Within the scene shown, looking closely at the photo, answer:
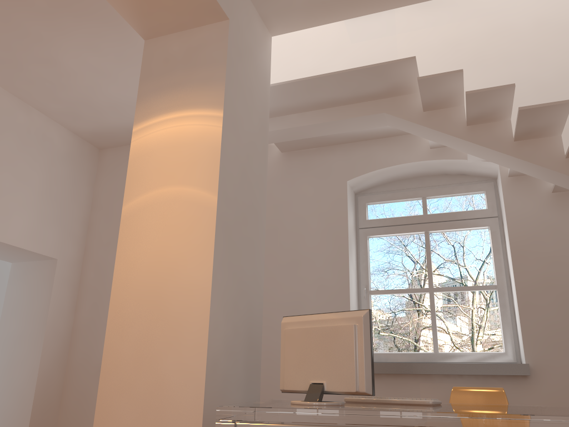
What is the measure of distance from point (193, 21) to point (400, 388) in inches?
121

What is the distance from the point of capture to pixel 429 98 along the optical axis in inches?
143

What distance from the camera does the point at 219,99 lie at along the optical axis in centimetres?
292

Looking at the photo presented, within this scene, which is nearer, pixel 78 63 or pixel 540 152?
pixel 540 152

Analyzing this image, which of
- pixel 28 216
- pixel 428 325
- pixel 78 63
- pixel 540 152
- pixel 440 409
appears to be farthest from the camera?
pixel 428 325

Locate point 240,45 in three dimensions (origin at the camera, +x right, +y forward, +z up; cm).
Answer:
(-29, 322, 110)

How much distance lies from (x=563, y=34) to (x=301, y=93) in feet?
7.92

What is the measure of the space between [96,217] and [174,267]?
126 inches

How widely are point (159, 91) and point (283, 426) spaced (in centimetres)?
215

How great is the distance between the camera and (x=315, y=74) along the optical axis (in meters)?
5.08

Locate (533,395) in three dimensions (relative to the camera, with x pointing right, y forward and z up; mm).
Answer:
(1791, 3549, -1306)

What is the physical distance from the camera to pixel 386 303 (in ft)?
20.3

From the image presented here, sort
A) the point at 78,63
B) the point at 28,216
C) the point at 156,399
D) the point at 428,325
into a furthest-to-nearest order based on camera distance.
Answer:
the point at 428,325 → the point at 28,216 → the point at 78,63 → the point at 156,399

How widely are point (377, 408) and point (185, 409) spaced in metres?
0.97

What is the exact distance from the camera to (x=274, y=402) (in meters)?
2.39

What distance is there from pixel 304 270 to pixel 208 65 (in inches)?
83.1

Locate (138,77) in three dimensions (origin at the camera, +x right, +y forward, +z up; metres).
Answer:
(-1.30, 4.40, 1.21)

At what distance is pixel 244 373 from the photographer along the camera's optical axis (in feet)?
9.25

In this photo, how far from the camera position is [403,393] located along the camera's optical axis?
3.85m

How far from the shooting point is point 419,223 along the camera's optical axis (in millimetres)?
4560

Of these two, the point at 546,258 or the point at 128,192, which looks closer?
the point at 128,192

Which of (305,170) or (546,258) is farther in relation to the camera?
(305,170)

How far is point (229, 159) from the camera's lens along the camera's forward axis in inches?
114
